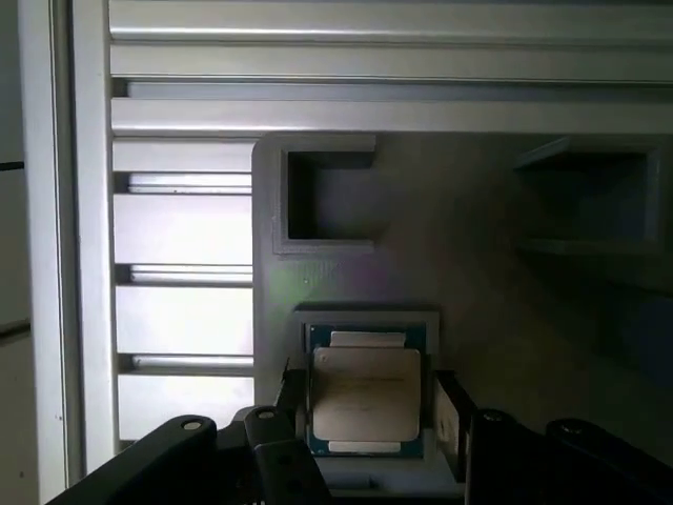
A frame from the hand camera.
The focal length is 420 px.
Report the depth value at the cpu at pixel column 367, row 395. 160mm
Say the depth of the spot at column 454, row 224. 171mm
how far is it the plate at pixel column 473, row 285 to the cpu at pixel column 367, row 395 62mm
